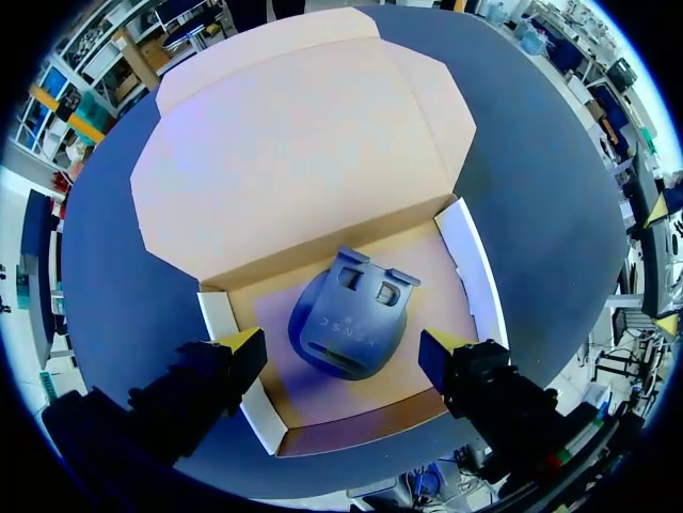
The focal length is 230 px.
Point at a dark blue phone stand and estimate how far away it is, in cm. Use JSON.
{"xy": [348, 322], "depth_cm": 14.0}
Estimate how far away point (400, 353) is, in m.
0.157
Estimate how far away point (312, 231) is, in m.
0.129
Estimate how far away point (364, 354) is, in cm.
13.6
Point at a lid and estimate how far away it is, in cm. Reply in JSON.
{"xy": [300, 150], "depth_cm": 12.0}
